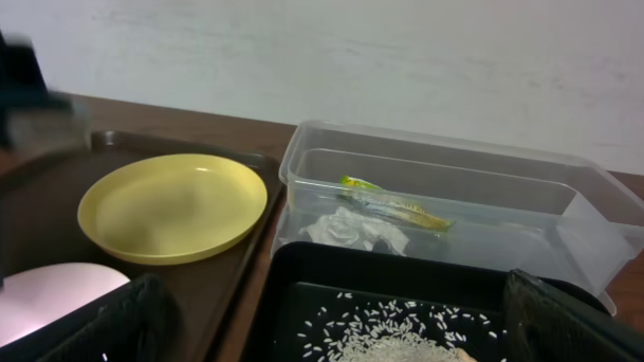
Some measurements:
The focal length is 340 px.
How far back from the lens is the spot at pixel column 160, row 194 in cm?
39.6 cm.
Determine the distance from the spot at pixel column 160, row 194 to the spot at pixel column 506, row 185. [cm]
39.7 cm.
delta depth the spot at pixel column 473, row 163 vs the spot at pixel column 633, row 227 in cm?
9.8 cm.
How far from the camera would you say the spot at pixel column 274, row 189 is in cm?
42.7 cm.
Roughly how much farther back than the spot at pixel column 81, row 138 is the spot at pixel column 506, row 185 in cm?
16.6 cm.
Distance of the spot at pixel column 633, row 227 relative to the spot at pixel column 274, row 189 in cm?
35.2 cm.
